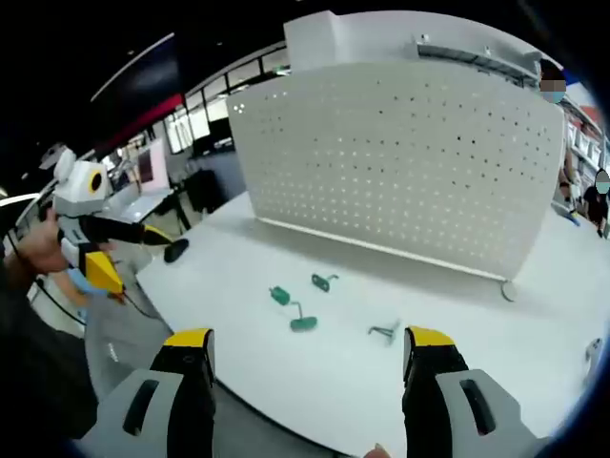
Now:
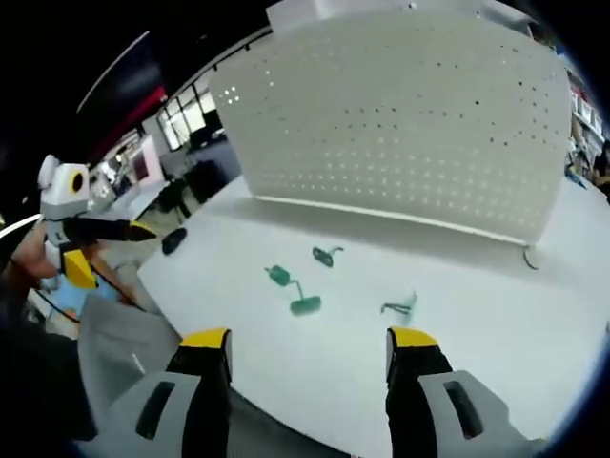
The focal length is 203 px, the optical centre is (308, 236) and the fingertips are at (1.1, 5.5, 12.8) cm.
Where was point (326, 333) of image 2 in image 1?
[322, 350]
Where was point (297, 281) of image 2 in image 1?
[299, 303]
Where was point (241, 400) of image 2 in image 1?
[243, 405]
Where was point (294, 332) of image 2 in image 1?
[293, 348]
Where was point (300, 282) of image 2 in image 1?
[300, 303]
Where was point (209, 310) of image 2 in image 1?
[211, 321]
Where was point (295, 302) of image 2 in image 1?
[295, 321]
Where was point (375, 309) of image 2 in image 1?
[364, 331]
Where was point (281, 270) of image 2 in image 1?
[282, 291]
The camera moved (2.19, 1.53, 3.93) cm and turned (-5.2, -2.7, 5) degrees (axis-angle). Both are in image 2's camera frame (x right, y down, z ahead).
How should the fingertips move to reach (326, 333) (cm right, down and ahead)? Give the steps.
Same point in image 1: (322, 350)
Lens distortion: large, but it mostly cancels out here
Without the rotation = (322, 350) rotated by (5.2, 2.7, -5) degrees = (340, 325)
Parallax in x = 340 - 326 = 14 px
Pixels from centre = 340 - 308 = 32 px
Depth = (focal length · move right - pixels from centre · move ahead) / parallax = (203 · 2.19 - 32 · 3.93) / 14 = (444.57 - 125.76) / 14 = 318.81 / 14 = 22.8 cm
Right of the camera ≈ 2.2 cm
Down from the camera ≈ 11.9 cm
Offset = (right, down, depth) - fingertips = (2.2, 11.9, 22.8) - (1.1, 5.5, 12.8) = (1.1, 6.4, 10.0) cm
If I closed now, would that point be between the fingertips? no
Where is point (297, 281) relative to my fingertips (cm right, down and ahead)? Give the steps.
Same point in image 1: (299, 303)
Lens distortion: too large to triangulate
Depth ≈ 31.1 cm
Right of the camera ≈ -1.7 cm
Down from the camera ≈ 7.2 cm
Offset = (right, down, depth) - fingertips = (-1.7, 7.2, 31.1) - (1.1, 5.5, 12.8) = (-2.8, 1.7, 18.3) cm
If I closed now, would that point be between the fingertips? no
